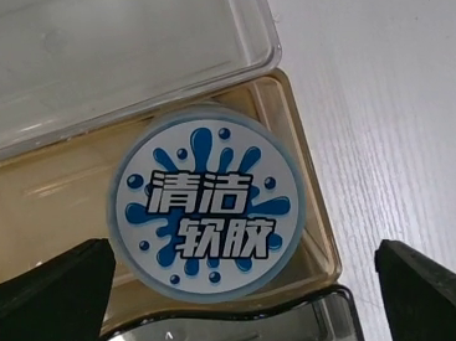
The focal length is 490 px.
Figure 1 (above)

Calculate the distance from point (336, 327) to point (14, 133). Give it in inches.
Just about 7.0 inches.
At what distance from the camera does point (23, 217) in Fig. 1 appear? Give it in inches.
Around 9.0 inches.
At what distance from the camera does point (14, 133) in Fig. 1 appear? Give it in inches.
About 8.7 inches.
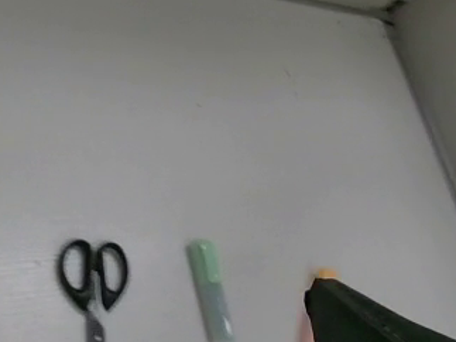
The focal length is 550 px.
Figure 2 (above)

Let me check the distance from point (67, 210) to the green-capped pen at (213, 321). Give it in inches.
They're about 6.8 inches apart.
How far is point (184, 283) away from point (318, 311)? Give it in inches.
I'd say 15.2 inches.
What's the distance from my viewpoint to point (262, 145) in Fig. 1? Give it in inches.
Approximately 6.0 inches.
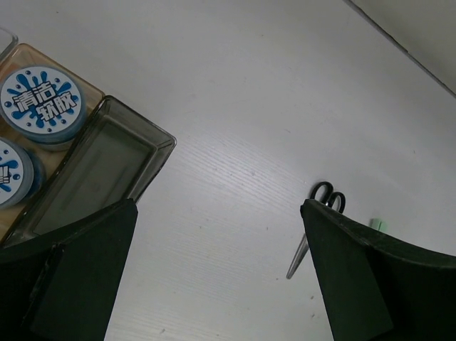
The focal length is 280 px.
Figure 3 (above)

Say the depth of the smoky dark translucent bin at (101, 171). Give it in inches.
The camera is 12.2 inches from the smoky dark translucent bin at (101, 171).
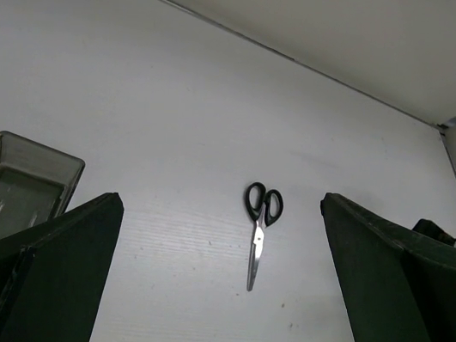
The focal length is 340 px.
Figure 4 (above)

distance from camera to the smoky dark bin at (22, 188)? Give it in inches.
It's 14.2 inches away.
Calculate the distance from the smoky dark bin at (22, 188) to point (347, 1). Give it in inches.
Straight line: 23.8 inches.
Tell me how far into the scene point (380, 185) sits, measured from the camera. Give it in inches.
About 26.4 inches from the camera.
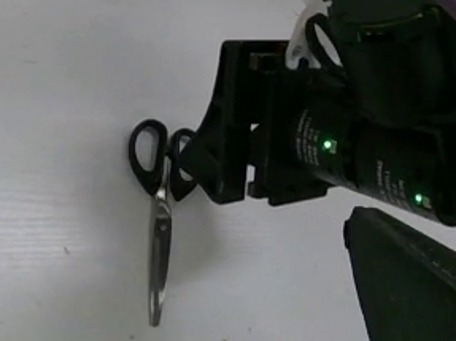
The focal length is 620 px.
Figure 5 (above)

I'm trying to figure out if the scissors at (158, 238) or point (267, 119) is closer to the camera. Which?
Point (267, 119).
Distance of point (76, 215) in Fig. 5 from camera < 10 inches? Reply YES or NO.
NO.
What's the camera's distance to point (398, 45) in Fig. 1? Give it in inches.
Roughly 8.7 inches from the viewpoint.
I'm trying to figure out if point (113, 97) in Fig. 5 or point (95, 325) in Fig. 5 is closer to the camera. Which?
Point (95, 325) in Fig. 5.
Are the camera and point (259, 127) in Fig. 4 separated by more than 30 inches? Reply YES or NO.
NO.
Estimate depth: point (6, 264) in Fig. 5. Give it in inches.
15.5 inches, roughly.
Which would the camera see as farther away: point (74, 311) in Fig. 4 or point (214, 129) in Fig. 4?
The more distant is point (214, 129) in Fig. 4.
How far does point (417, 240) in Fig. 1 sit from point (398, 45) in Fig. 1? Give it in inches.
About 3.8 inches.
